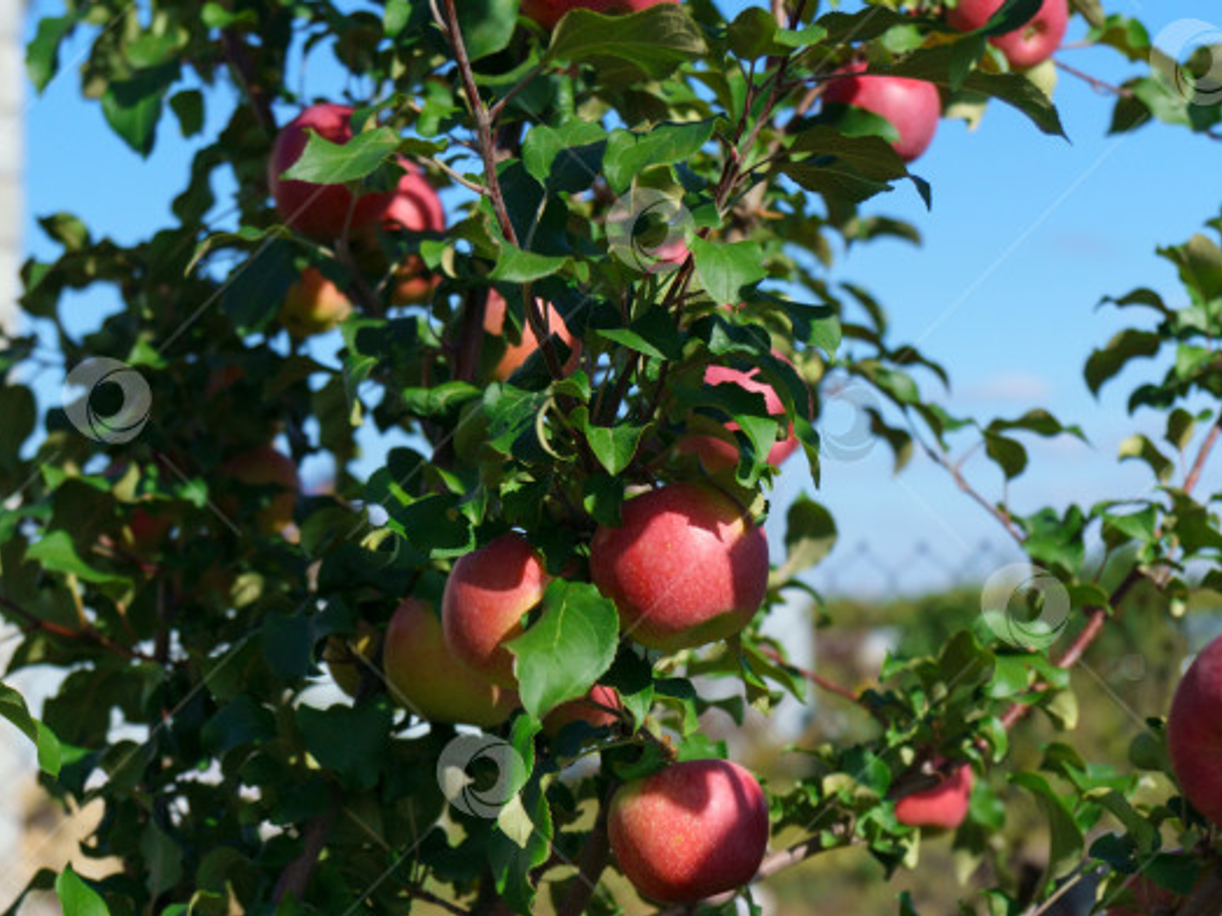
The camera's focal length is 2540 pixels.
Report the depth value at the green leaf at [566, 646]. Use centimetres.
Approx. 85.0 cm.

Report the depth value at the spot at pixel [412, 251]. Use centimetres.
Approx. 108.1 cm.

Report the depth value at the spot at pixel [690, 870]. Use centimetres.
Approx. 97.2 cm.

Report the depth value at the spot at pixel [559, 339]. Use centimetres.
Approx. 91.3 cm.

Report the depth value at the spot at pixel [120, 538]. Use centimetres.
Approx. 123.0 cm.

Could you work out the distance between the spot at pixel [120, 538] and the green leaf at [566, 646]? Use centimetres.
Approx. 44.4 cm.

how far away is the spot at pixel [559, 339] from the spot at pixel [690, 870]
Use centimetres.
Approx. 21.1 cm.

